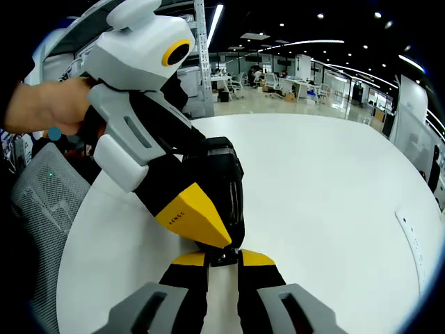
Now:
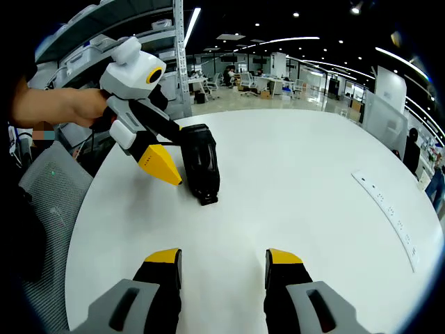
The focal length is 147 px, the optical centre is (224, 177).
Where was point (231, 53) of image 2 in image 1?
[256, 53]
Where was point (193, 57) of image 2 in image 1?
[217, 55]
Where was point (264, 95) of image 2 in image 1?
[289, 98]
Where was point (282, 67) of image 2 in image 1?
[307, 70]
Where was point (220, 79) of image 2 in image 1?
[245, 79]
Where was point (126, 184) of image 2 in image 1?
[120, 205]
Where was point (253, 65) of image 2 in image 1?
[278, 66]
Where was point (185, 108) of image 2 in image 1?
[207, 106]
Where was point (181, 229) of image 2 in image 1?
hidden
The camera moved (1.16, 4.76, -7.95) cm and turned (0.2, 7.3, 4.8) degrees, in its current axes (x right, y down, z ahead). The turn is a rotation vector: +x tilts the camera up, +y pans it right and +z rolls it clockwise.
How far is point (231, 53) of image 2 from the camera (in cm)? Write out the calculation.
Same point in image 1: (256, 53)
Lens distortion: too large to triangulate
Depth by eye: about 445.9 cm
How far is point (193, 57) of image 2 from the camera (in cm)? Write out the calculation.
Same point in image 1: (217, 55)
Lens distortion: too large to triangulate
Depth by eye: about 434.0 cm
